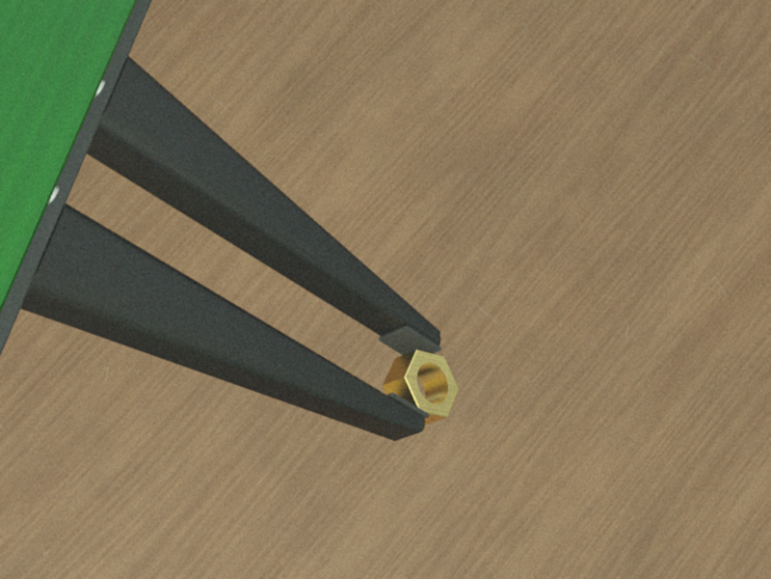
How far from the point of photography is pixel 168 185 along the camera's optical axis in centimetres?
30.8

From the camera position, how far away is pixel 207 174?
1.013 ft

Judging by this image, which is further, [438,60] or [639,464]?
[438,60]

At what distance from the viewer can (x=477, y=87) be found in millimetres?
578

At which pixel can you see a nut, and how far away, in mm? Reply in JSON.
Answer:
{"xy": [432, 381], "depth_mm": 355}

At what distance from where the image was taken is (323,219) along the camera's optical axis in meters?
0.558

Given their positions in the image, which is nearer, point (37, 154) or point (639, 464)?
point (37, 154)

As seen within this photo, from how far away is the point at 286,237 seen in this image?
32.2cm

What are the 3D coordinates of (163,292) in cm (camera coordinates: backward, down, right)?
(-28.8, 0.1, -5.5)

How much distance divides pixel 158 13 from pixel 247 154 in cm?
9.3

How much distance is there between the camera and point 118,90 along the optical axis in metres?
0.297

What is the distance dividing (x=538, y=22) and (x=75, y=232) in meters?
0.368

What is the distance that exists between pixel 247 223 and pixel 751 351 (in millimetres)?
304

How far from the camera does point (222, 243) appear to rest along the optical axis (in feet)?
1.819

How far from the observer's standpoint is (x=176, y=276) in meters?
0.292

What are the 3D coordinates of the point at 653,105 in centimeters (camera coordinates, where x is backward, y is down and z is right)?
(-57.4, -9.1, 13.3)

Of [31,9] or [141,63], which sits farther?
[141,63]

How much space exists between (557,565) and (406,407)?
0.205m
